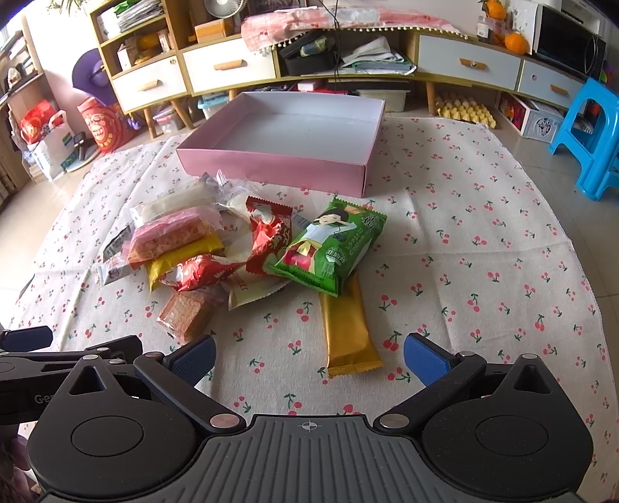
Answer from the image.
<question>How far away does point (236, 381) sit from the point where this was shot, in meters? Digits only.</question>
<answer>0.206</answer>
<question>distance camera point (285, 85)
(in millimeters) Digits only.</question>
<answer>1008</answer>
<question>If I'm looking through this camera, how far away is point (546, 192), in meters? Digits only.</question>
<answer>0.777</answer>
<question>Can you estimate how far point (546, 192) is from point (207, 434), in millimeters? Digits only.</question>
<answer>1194</answer>
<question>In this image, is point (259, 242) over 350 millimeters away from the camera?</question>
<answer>no</answer>
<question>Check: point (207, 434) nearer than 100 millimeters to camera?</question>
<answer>yes</answer>
